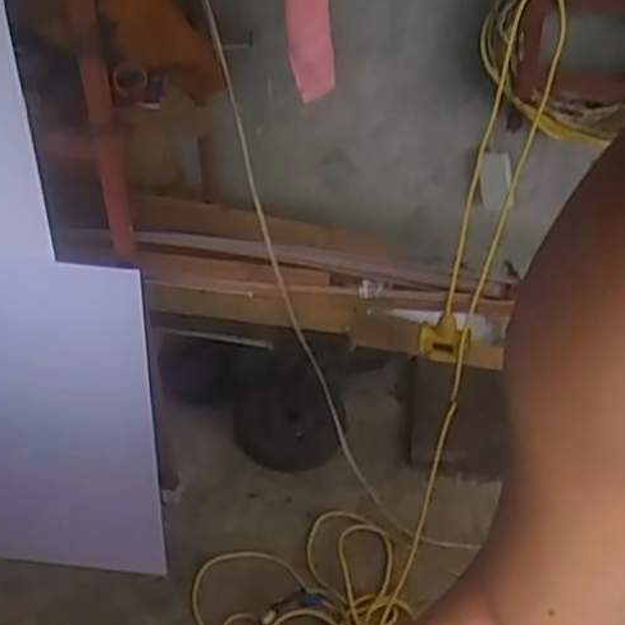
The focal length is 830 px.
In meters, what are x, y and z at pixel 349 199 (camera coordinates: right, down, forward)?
(0.073, -0.225, 1.664)

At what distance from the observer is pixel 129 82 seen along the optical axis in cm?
120.4

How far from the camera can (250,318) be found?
139.0cm

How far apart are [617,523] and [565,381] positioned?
0.247ft

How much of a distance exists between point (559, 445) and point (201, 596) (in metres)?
1.29

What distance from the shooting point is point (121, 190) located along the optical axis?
4.260 ft

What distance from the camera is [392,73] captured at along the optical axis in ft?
5.13

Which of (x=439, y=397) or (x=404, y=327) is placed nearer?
(x=404, y=327)

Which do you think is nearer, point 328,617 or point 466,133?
point 328,617

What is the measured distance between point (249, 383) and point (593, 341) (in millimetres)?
1529

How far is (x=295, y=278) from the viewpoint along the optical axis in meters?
1.41

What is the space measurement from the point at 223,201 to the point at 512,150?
0.59 metres

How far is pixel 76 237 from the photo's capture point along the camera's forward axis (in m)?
1.49

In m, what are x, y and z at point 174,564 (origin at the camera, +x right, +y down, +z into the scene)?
(-0.245, 0.449, 1.491)

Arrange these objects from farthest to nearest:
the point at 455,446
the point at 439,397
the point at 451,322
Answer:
the point at 439,397 > the point at 455,446 > the point at 451,322

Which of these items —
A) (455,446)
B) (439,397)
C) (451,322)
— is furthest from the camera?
(439,397)

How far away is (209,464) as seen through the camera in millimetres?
1652

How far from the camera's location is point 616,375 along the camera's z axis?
0.24m

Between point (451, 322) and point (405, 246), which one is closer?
point (451, 322)

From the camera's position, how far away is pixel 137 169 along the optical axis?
1555mm

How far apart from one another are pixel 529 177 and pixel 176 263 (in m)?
0.67

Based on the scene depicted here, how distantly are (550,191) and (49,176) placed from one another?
92.2 centimetres

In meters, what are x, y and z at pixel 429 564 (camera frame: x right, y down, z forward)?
(0.211, 0.454, 1.479)
